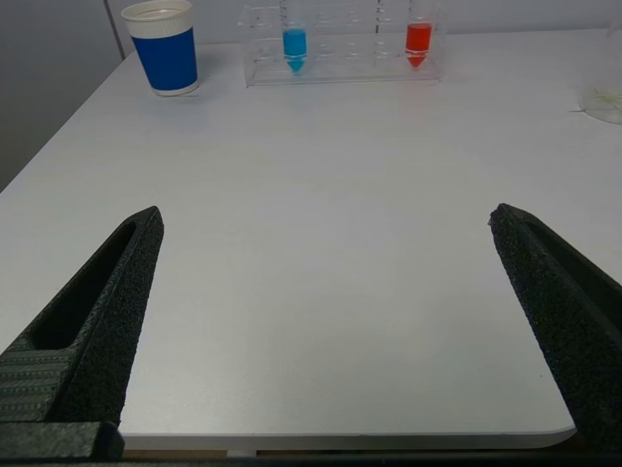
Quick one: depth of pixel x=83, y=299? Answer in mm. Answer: 84
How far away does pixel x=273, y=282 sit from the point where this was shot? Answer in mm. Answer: 279
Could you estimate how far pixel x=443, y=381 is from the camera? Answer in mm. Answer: 224
